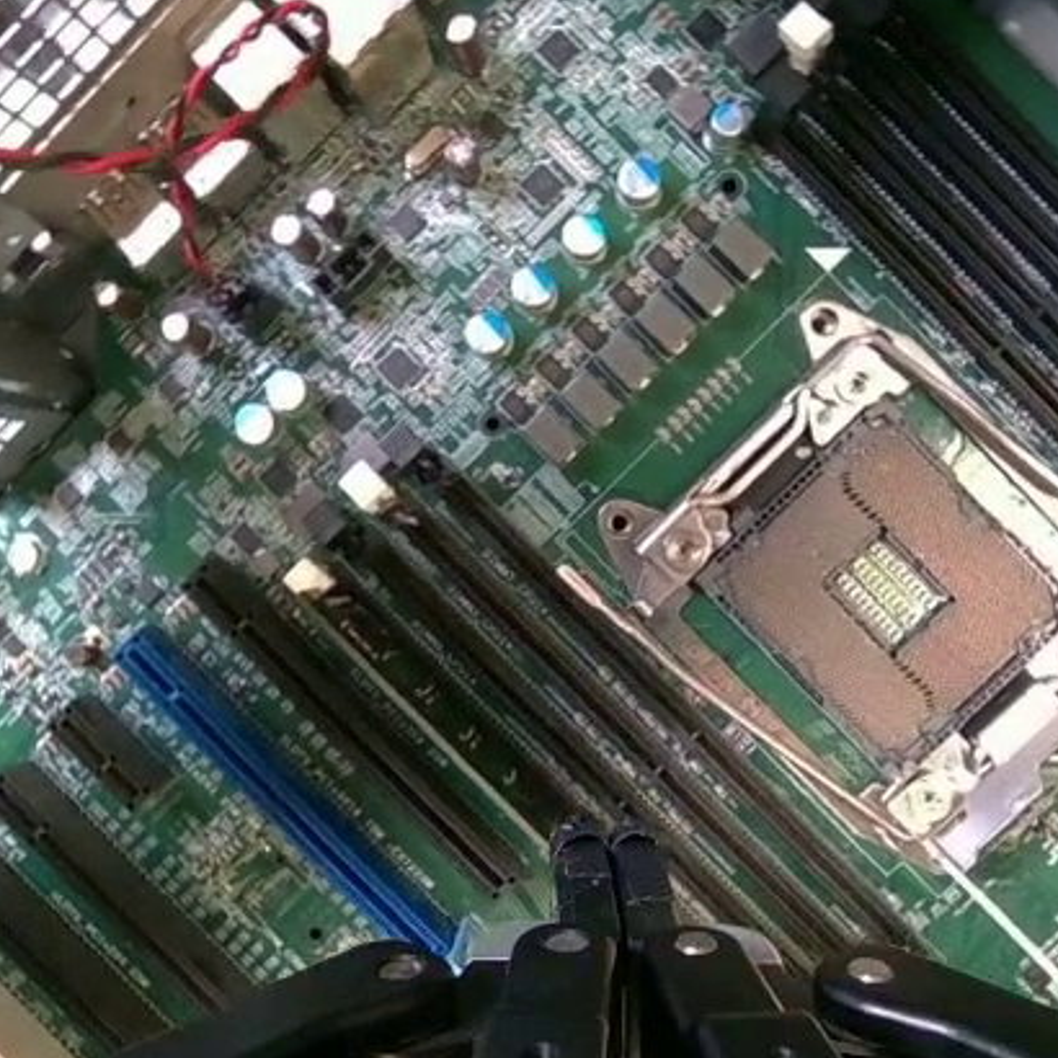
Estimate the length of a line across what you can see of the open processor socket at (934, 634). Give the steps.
True size ≈ 8.5 cm
Edge pixels: (739, 439), (1053, 753)
Size in the image = sqrt((1053 - 739)^2 + (753 - 439)^2) = 444 px
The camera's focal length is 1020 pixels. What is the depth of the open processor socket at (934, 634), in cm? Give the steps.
Depth = focal length * true size / size in the image = 1020 * 8.5 / 444 = 19.5 cm
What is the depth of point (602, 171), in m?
0.201
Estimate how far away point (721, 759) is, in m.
0.202
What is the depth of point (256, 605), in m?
0.203
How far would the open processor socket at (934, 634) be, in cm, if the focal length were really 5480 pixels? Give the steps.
Depth = focal length * true size / size in the image = 5480 * 8.5 / 444 = 104.9 cm
